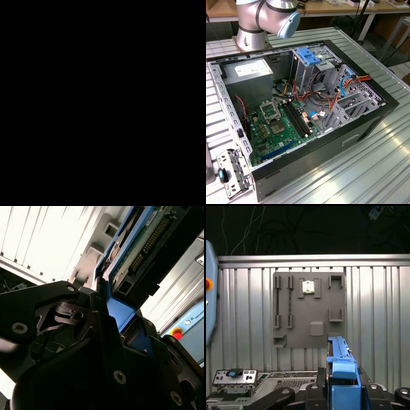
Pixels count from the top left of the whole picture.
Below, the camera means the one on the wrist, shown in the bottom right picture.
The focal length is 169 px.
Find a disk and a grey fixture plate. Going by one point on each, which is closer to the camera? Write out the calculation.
Disk: pixel (339, 359), depth ~ 13.8 cm
Grey fixture plate: pixel (309, 308), depth ~ 48.4 cm
Compare the depths: 13.8 < 48.4
Closer: disk
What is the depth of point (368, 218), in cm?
133.0
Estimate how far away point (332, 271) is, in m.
0.496
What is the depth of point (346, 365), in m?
0.126
